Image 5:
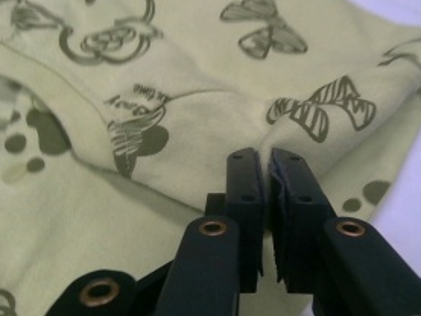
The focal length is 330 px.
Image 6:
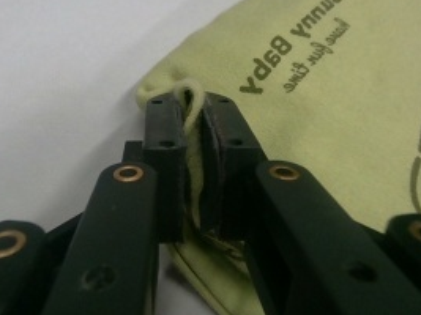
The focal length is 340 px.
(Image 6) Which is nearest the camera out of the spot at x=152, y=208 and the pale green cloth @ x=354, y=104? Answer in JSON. {"result": "spot at x=152, y=208"}
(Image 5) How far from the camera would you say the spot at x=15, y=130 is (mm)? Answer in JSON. {"result_mm": 113}
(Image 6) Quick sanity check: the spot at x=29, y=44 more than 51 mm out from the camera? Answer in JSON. {"result": true}
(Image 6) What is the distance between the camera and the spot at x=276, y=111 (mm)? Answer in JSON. {"result_mm": 122}
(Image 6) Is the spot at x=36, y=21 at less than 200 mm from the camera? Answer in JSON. {"result": true}
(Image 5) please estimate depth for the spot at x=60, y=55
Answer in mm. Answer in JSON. {"result_mm": 144}
